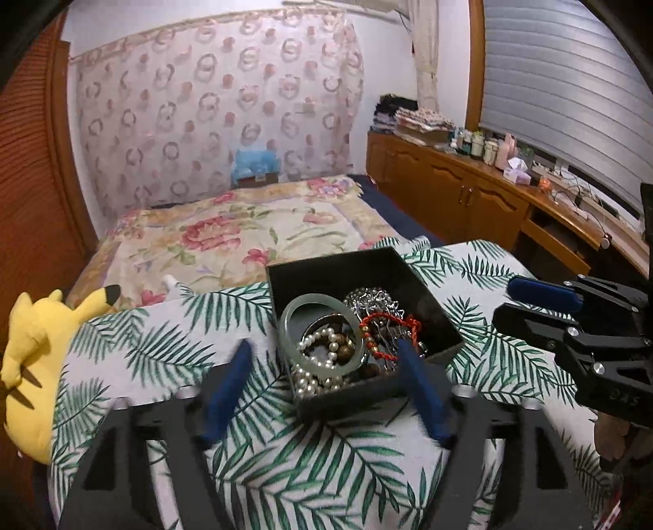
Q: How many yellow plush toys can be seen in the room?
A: Just one
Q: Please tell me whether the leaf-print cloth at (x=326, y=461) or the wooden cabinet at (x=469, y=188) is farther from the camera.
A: the wooden cabinet
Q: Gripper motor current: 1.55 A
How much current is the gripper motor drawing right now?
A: 1.55 A
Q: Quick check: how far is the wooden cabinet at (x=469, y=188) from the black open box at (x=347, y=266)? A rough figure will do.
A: 131 centimetres
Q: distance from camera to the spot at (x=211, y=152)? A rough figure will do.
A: 160 centimetres
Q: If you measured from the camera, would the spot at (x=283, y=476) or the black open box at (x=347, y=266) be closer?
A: the spot at (x=283, y=476)
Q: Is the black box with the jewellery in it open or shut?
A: It's open
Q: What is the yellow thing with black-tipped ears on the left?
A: It's a Pikachu plush toy.
